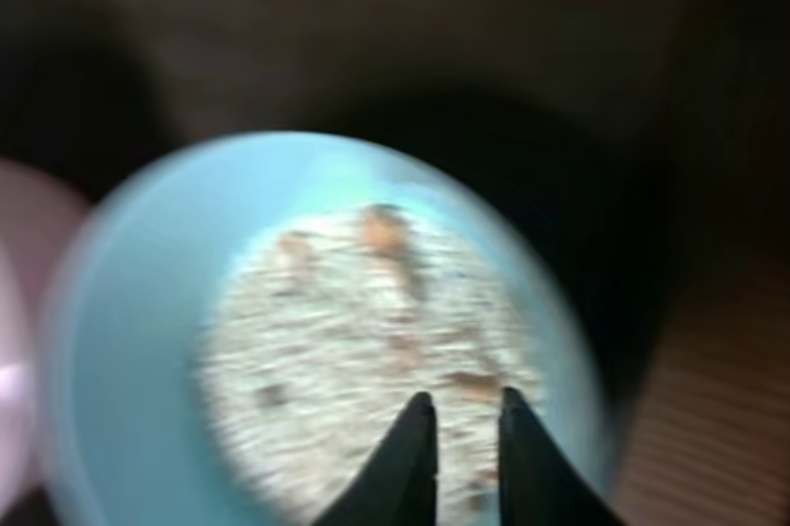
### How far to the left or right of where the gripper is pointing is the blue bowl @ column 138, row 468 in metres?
left by 0.080 meters

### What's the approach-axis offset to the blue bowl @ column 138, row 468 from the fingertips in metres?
0.015 meters

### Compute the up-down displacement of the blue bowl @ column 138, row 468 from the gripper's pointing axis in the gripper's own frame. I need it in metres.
down by 0.028 meters

